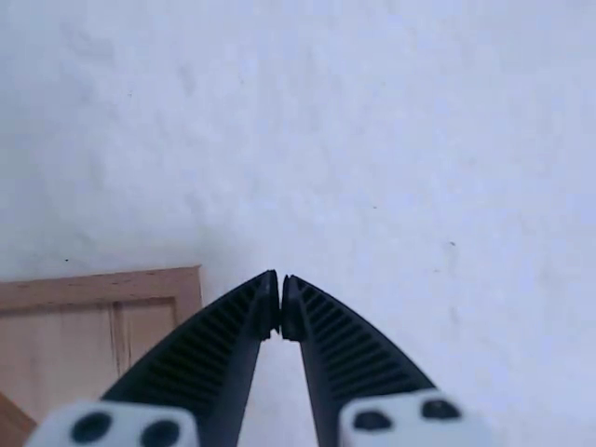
What is the distance between the point at (258, 291) and the bench seen at (372, 140), measured point to point?
[a] 7.8 cm [b] 5.1 cm
=> a
Not the pixel distance, the real one: how far is the point at (183, 385) from the point at (78, 130)?
[a] 11.9 cm [b] 7.6 cm [c] 29.0 cm [d] 18.6 cm
=> a
Measure the point at (98, 88) to the point at (489, 26), straight line.
[a] 15.2 cm [b] 7.0 cm
=> a
